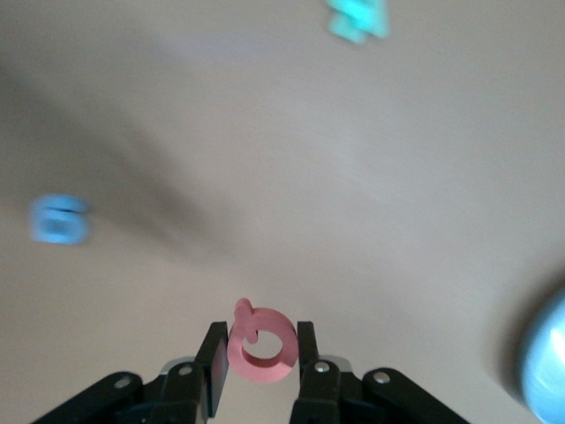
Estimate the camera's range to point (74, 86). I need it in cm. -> 20.6 cm
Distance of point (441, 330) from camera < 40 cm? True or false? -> True
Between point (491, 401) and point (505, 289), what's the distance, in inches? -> 5.5 in
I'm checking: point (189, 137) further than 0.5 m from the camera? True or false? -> False
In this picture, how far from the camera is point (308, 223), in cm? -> 26.2 cm
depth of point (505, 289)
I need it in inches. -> 12.6 in
